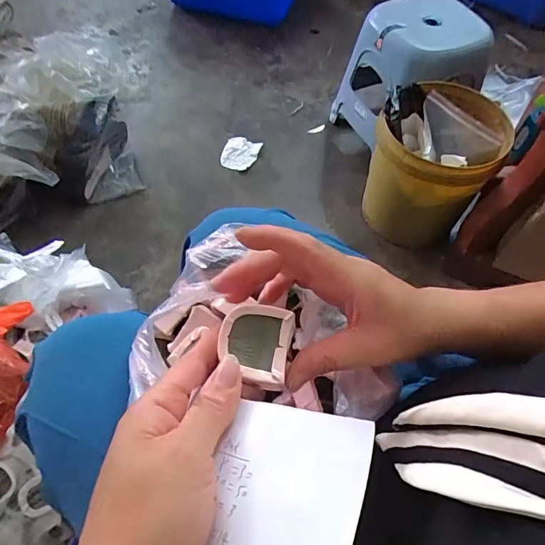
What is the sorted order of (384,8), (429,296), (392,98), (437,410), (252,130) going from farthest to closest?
(252,130), (384,8), (392,98), (429,296), (437,410)

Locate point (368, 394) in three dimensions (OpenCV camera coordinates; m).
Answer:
(0.067, 0.085, 0.300)

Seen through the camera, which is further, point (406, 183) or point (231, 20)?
point (231, 20)

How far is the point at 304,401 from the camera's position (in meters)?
0.29

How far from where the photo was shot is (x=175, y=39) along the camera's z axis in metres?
1.50

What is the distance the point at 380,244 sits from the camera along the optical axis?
113.0 centimetres

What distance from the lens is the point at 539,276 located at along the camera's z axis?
89.1 cm

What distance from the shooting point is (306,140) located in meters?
1.34

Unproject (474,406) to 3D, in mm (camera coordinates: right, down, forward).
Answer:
(95, 63, 203)

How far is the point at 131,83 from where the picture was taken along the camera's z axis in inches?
56.12

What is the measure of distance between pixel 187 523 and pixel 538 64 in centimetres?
189.7

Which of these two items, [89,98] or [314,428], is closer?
[314,428]

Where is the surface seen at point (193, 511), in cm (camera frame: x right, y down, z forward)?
(-3.4, 10.5, 18.8)

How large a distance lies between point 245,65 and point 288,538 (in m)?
1.53

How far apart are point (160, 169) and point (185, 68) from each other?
0.48m

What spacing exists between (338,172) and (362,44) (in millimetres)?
342

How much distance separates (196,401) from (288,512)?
70mm

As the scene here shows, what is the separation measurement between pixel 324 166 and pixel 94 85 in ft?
2.15

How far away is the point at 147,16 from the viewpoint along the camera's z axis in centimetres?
159.7

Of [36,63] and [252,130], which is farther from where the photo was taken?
[252,130]

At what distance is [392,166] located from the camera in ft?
3.02

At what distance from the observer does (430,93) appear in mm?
1002

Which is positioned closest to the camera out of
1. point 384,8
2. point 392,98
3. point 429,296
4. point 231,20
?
point 429,296
